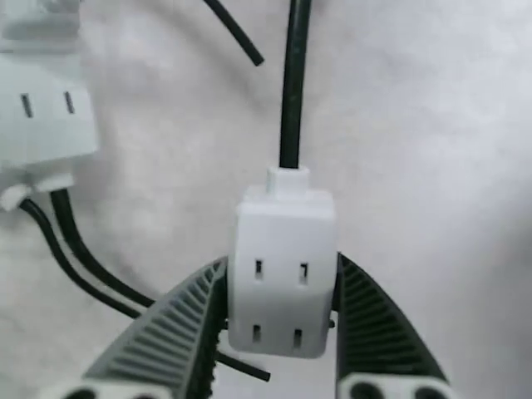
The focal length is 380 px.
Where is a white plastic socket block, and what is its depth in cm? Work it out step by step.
Pixel: (283, 229)
Opposite edges: (272, 354), (292, 169)
Size in pixels = sqrt((292 - 272)**2 + (354 - 169)**2) = 186 px
Physical size ~ 5.6 cm
Distance from the camera = focal length * physical size / size in pixels = 380 * 5.6 / 186 = 11.4 cm
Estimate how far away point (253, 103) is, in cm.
12.5
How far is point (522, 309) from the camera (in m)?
0.16
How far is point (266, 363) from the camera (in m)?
0.17
